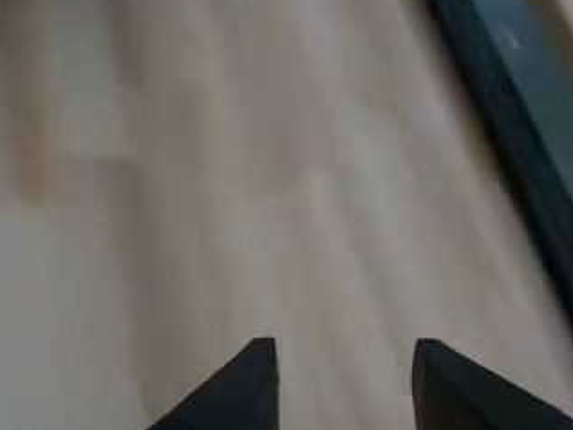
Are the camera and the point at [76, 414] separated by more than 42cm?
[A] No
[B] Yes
[A]
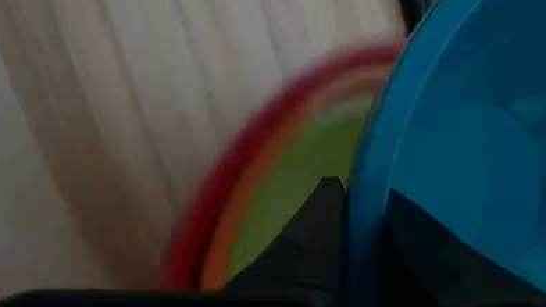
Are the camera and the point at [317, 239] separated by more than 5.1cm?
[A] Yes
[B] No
[A]
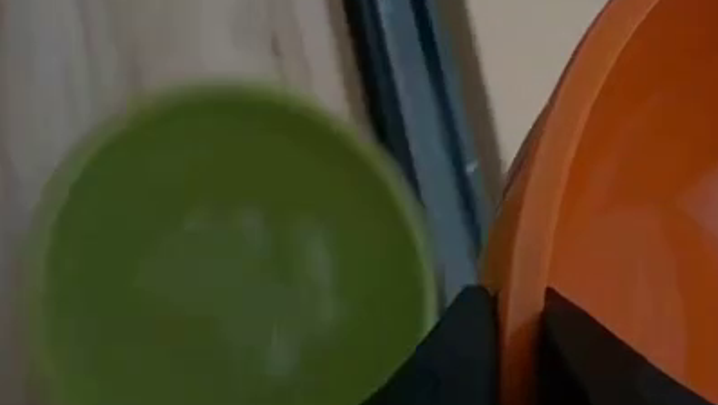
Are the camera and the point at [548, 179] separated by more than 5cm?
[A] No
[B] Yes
[B]
